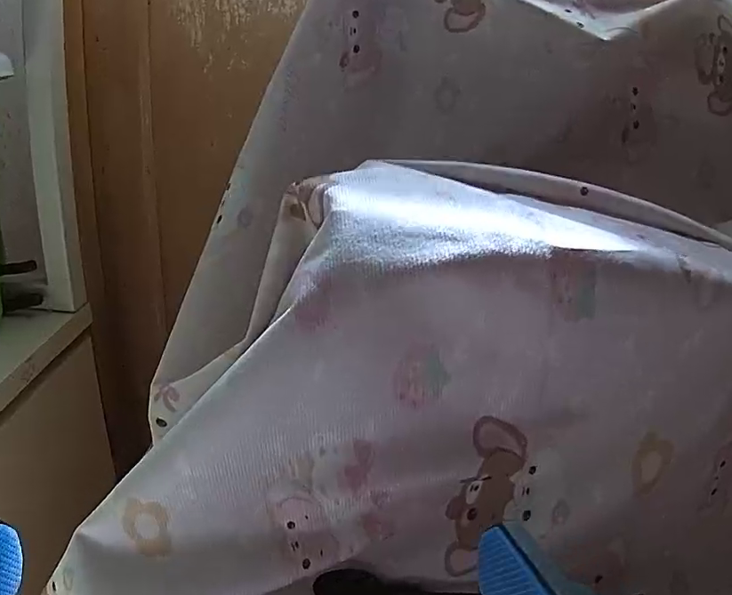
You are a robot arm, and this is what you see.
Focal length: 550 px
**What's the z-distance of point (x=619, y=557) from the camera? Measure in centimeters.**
29

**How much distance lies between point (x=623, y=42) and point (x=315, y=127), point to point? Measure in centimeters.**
26

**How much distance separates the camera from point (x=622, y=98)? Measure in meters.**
0.42

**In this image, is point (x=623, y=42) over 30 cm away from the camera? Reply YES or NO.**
YES

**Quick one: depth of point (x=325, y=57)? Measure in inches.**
15

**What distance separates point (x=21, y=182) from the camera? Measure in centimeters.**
49

